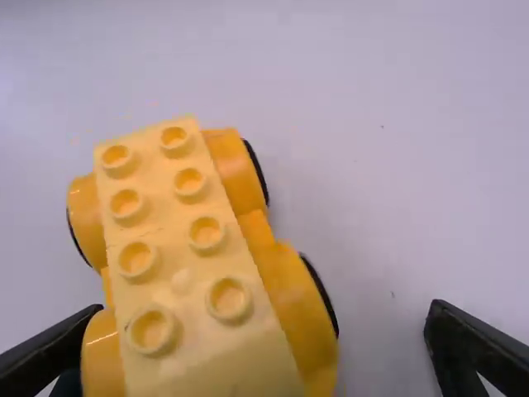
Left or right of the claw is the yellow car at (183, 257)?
left
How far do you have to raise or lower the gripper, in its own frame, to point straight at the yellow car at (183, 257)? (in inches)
1.2 up
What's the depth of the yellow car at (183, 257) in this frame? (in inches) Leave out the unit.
2.8
